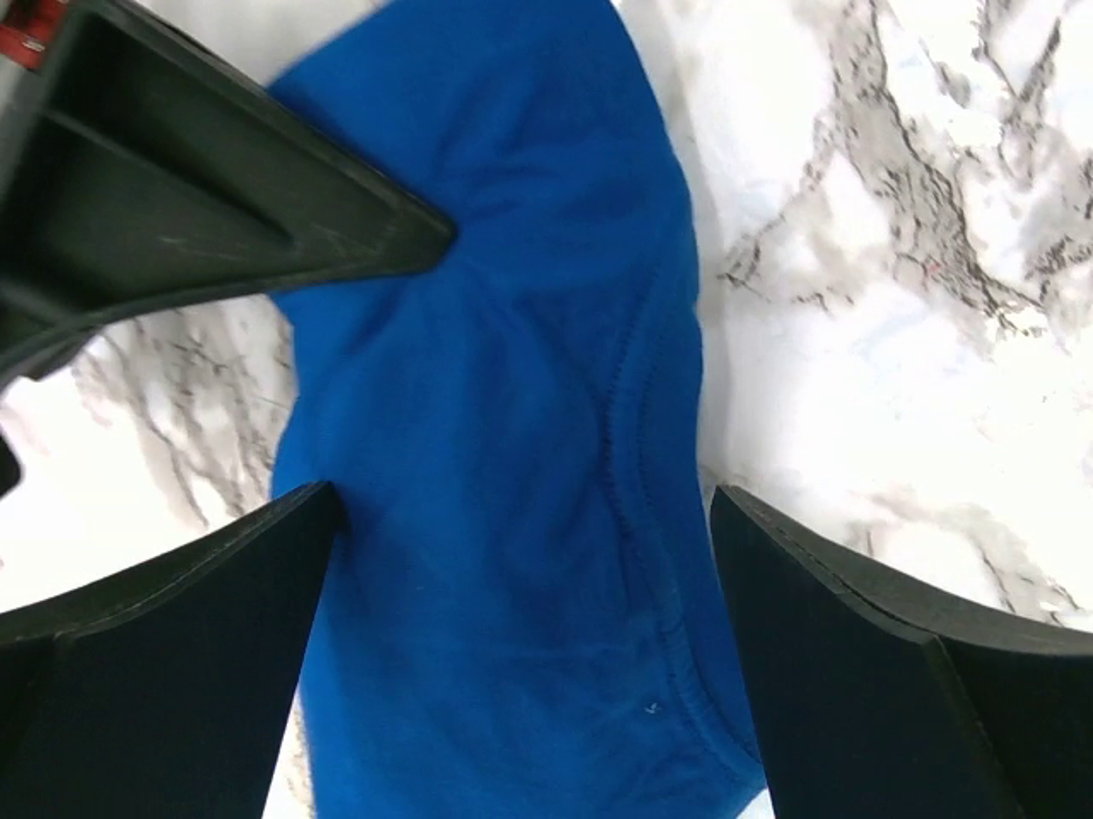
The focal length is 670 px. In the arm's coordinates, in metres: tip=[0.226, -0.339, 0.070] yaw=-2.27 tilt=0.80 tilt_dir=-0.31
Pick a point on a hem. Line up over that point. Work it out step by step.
Hem: at (641, 427)
Going straight down, the gripper lands at: (533, 494)
Error right in the image ≈ 0.022 m
Error up in the image ≈ 0.014 m
Image right, in the arm's axes = (cos(yaw), sin(yaw)) = (cos(-2.27), sin(-2.27)) = (-0.644, -0.765)
Image up, in the arm's axes = (-sin(yaw), cos(yaw)) = (0.765, -0.644)
Move = error right * image right + error up * image up = 0.022 * (-0.644, -0.765) + 0.014 * (0.765, -0.644) = (-0.003, -0.026) m
New position = tip + move = (0.226, -0.339) + (-0.003, -0.026) = (0.223, -0.365) m
Length of the move = sqrt((-0.003)^2 + (-0.026)^2) = 0.026 m
Lined up before the move (within 0.02 m)? 0.026 >= 0.02, so no
